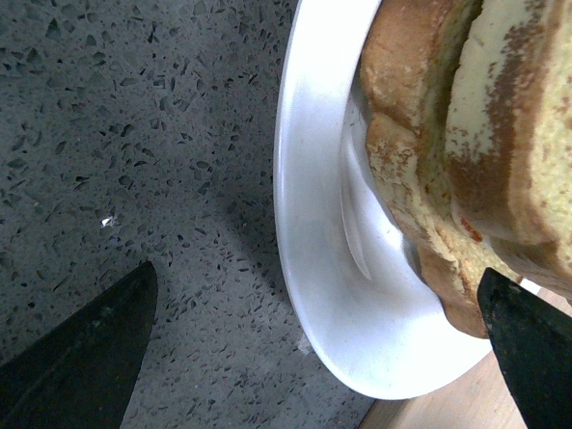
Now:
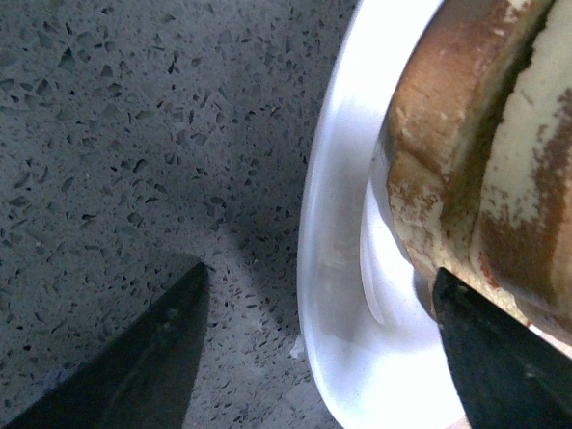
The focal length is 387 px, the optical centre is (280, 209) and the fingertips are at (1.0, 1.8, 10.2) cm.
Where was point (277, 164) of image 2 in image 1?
[258, 130]
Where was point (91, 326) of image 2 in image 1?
[90, 285]
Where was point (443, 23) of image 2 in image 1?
out of view
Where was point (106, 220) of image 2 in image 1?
[98, 182]
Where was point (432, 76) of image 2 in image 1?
[395, 32]
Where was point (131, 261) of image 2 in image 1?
[125, 223]
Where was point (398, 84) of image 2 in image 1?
[365, 44]
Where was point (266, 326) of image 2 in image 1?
[260, 290]
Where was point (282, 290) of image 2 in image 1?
[272, 254]
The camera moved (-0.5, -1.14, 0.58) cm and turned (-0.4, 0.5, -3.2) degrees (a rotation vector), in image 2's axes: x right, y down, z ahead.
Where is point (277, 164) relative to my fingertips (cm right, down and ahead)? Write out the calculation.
Match in image 1: (258, 130)
Lens distortion: small
Without the rotation = (258, 130) rotated by (0.4, -0.5, 3.2) degrees = (259, 126)
Parallax in y = 126 − 164 = -38 px
Pixels from centre = 126 − 209 = -83 px
Depth = (focal length × move down − pixels from centre × move ahead) ÷ parallax = (387 × (-1.14) − (-83) × 0.58) ÷ (-38) = (-441.18 − (-48.14)) ÷ (-38) = -393.04 ÷ (-38) = 10.3 cm
Right of the camera = (x − centre x) × depth ÷ focal length = (277 − 280) × 10.3 ÷ 387 = -0.1 cm
Down from the camera = (y − centre y) × depth ÷ focal length = (164 − 209) × 10.3 ÷ 387 = -1.2 cm
Offset = (right, down, depth) − fingertips = (-0.1, -1.2, 10.3) − (1.0, 1.8, 10.2) = (-1.1, -3.0, 0.1) cm
Between the fingers? no
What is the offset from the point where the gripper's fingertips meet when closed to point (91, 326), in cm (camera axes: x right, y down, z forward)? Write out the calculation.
Match in image 1: (90, 285)
Lens distortion: small
Without the rotation = (90, 285) rotated by (0.4, -0.5, 3.2) degrees = (82, 272)
Parallax in y = 272 − 326 = -54 px
Pixels from centre = 272 − 209 = 63 px
Depth = (focal length × move down − pixels from centre × move ahead) ÷ parallax = (387 × (-1.14) − 63 × 0.58) ÷ (-54) = (-441.18 − 36.54) ÷ (-54) = -477.72 ÷ (-54) = 8.8 cm
Right of the camera = (x − centre x) × depth ÷ focal length = (91 − 280) × 8.8 ÷ 387 = -4.3 cm
Down from the camera = (y − centre y) × depth ÷ focal length = (326 − 209) × 8.8 ÷ 387 = 2.7 cm
Offset = (right, down, depth) − fingertips = (-4.3, 2.7, 8.8) − (1.0, 1.8, 10.2) = (-5.3, 0.9, -1.4) cm
Between the fingers? no
